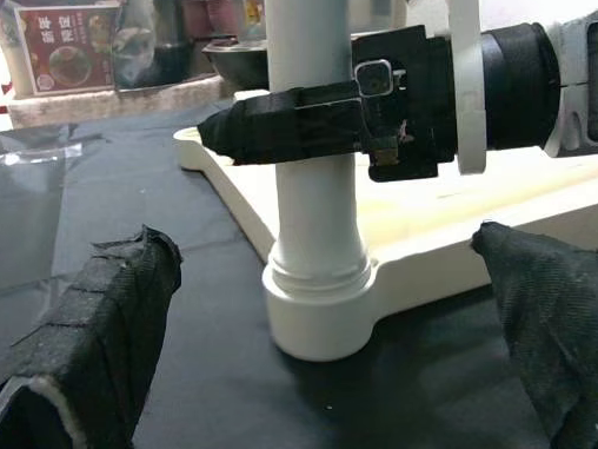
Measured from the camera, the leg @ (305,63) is 180 mm away.
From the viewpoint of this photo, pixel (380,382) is 218 mm away.
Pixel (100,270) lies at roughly 79 mm from the camera.
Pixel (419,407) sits 204 mm from the camera.
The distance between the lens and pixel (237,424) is 202 mm.
